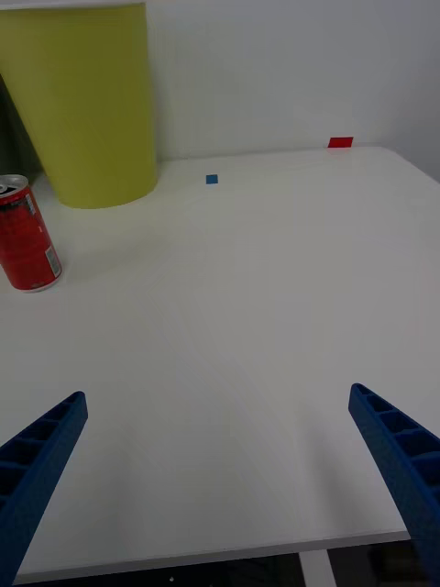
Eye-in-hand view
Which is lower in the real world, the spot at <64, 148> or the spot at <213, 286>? spot at <213, 286>
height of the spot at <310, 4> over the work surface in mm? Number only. 217
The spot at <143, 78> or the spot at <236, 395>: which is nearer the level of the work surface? spot at <236, 395>
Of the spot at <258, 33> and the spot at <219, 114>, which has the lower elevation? spot at <219, 114>
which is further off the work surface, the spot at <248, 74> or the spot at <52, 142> spot at <248, 74>
